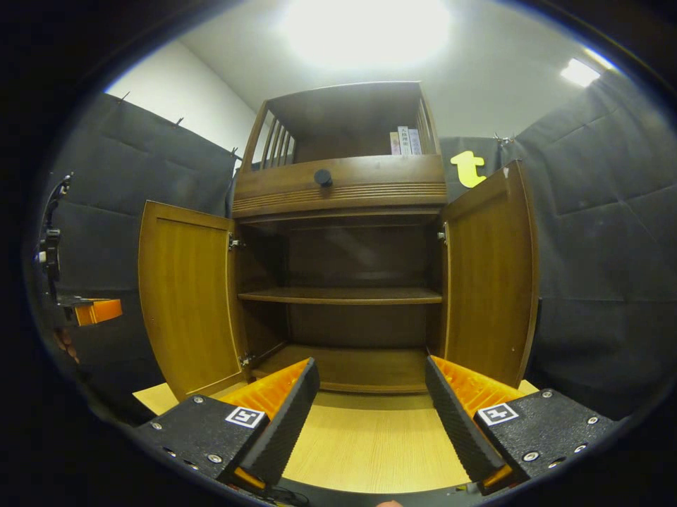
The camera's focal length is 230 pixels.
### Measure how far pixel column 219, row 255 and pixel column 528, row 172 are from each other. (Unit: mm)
I get 1281 millimetres.

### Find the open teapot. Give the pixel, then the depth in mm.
I'd need a view that shows the open teapot, and this one doesn't.

